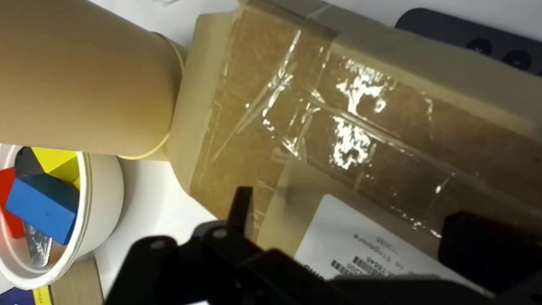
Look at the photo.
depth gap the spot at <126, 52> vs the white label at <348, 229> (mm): 43
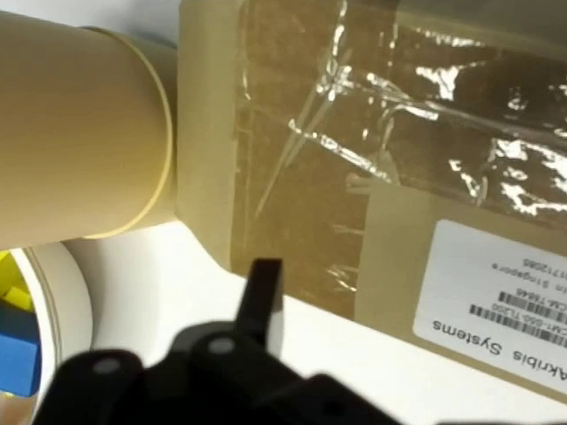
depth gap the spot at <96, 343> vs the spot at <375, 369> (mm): 73
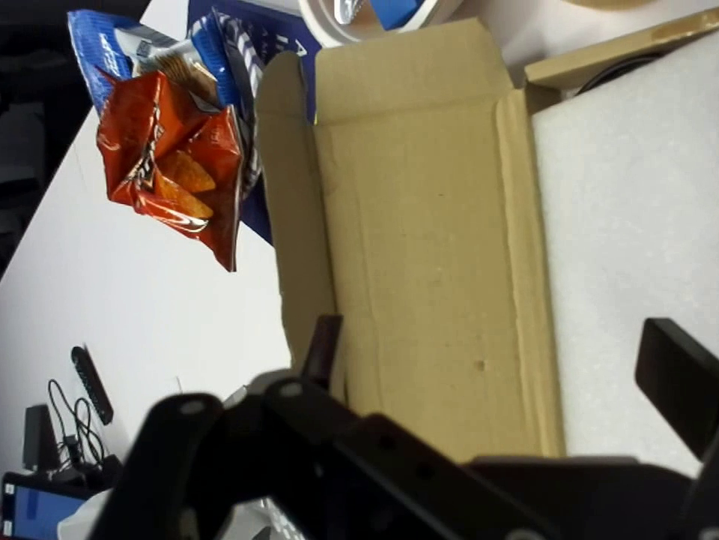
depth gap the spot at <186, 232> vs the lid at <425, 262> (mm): 125
